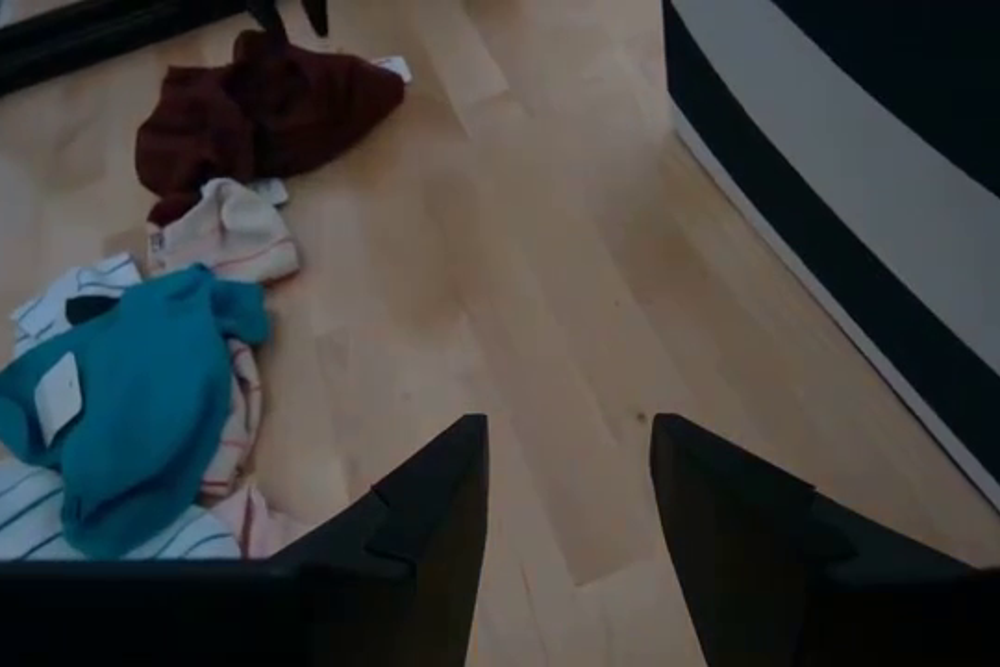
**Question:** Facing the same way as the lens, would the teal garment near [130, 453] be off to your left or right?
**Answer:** left

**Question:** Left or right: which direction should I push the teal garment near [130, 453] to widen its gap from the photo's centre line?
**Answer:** left

